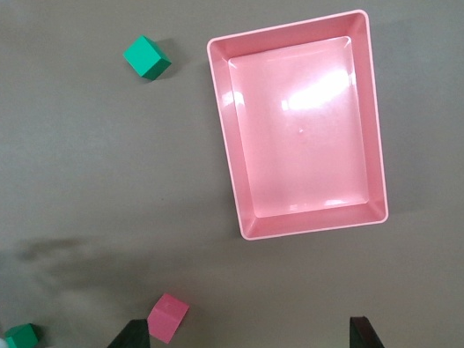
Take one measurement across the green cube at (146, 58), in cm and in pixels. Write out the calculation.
Actual span: about 5.5 cm
Edges: (134, 69), (158, 48)
Span in the image = sqrt((158 - 134)^2 + (69 - 48)^2) = 32 px
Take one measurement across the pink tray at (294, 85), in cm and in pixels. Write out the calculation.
Actual span: about 32.6 cm
Edges: (286, 25), (323, 229)
Span in the image = sqrt((323 - 286)^2 + (229 - 25)^2) = 207 px
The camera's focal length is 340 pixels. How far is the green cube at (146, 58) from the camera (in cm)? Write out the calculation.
Depth = focal length * actual span / span in the image = 340 * 5.5 / 32 = 58.4 cm
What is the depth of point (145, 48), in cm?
56.6
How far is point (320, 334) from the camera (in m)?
0.71
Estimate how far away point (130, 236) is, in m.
0.69
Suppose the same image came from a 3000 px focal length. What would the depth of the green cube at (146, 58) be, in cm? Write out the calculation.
Depth = focal length * actual span / span in the image = 3000 * 5.5 / 32 = 515.6 cm
